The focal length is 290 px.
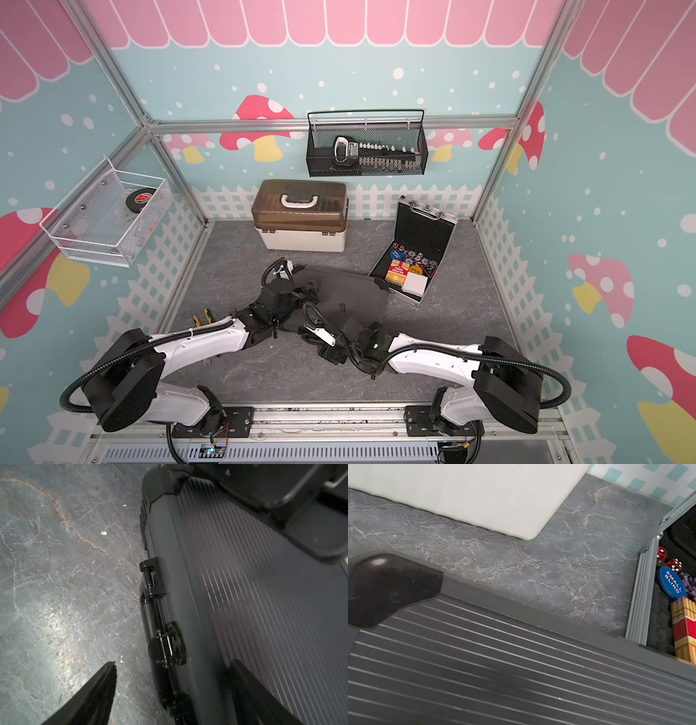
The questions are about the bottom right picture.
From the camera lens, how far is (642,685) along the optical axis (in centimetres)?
17.6

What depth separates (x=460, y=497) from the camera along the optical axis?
0.27 metres

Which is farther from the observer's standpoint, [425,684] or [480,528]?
[480,528]

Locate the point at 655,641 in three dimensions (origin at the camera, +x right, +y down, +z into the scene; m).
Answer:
(0.147, 0.050, 0.330)

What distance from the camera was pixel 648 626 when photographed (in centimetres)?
33.5

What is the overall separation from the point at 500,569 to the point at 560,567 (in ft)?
0.27

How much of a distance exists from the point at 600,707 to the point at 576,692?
0.01 meters

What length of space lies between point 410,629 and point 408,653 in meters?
0.01

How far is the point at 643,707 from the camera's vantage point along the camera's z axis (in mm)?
169

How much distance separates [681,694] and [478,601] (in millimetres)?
141

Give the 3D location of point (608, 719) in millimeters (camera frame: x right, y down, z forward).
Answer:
(45, 62, 154)

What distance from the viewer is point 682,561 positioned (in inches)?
16.86

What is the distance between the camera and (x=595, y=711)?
0.15 meters

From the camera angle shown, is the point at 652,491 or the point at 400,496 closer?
the point at 400,496

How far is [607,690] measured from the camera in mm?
162

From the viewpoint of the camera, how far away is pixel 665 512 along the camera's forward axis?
55.1cm

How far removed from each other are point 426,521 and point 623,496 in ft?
1.18

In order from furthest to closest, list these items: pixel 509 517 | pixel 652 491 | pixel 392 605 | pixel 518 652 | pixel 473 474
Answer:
pixel 652 491 > pixel 509 517 > pixel 473 474 > pixel 518 652 > pixel 392 605

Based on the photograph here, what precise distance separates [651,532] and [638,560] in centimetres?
9.1

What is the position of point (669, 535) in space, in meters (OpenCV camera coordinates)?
(0.206, -0.077, 0.427)

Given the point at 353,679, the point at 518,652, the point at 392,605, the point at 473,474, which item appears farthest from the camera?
the point at 473,474

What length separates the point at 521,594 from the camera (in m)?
0.30
